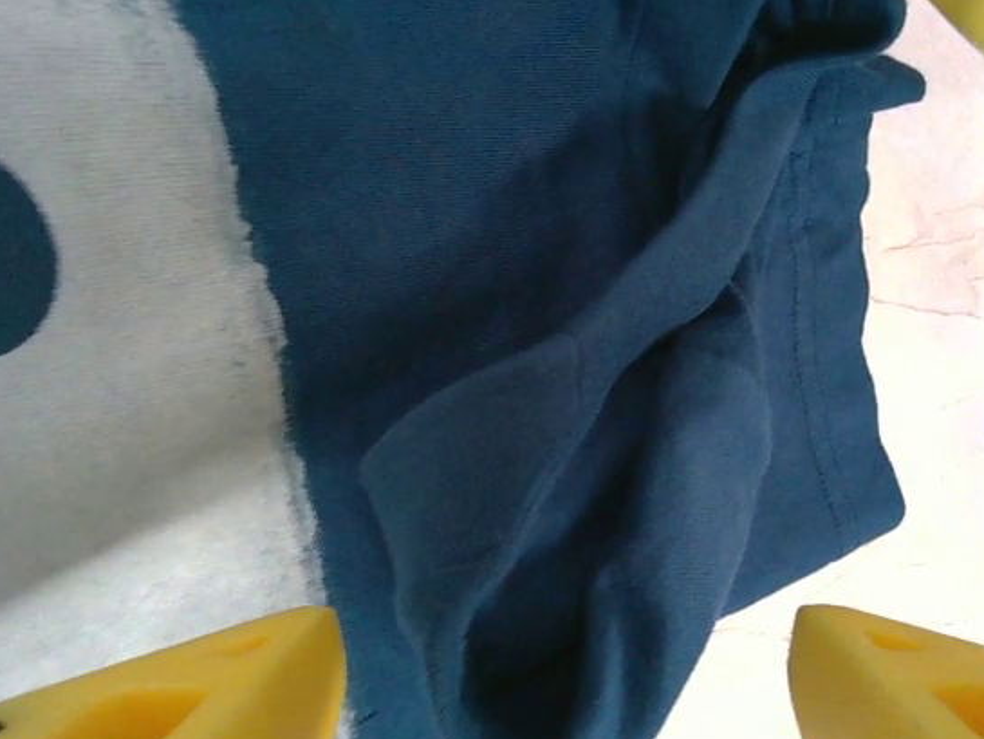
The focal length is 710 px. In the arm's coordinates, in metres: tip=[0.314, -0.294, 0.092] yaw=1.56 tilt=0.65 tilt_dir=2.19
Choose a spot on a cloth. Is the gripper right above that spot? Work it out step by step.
Cloth: at (524, 347)
Spot straight below the gripper: (471, 573)
Error right in the picture ≈ 0.023 m
Error up in the picture ≈ 0.036 m
Picture right, in the arm's axes = (cos(yaw), sin(yaw)) = (cos(1.56), sin(1.56)) = (0.011, 1.000)
Picture up, in the arm's axes = (-sin(yaw), cos(yaw)) = (-1.000, 0.011)
Move = error right × picture right + error up × picture up = 0.023 × (0.011, 1.000) + 0.036 × (-1.000, 0.011) = (-0.036, 0.023) m
Goal = tip + move = (0.314, -0.294) + (-0.036, 0.023) = (0.278, -0.271) m
Length of the move = √((-0.036)² + 0.023²) = 0.043 m
Lined up (within 0.02 m)? 0.043 ≥ 0.02, so no
